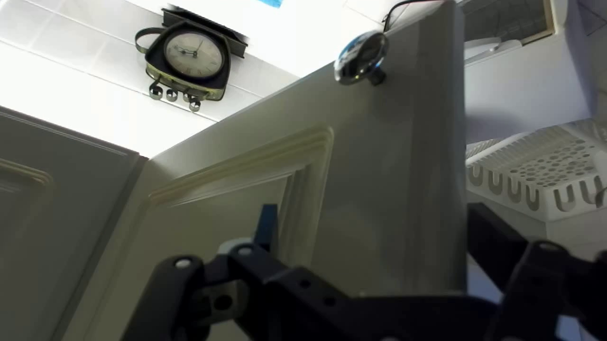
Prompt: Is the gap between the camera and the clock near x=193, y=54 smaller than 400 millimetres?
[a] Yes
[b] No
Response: [b] No

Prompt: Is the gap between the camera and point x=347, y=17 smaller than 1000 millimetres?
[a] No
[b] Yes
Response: [b] Yes

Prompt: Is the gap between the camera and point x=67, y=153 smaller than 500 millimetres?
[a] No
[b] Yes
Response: [b] Yes

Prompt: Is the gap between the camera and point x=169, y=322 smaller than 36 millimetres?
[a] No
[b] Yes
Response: [a] No

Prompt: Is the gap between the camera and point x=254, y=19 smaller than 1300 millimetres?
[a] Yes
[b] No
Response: [a] Yes

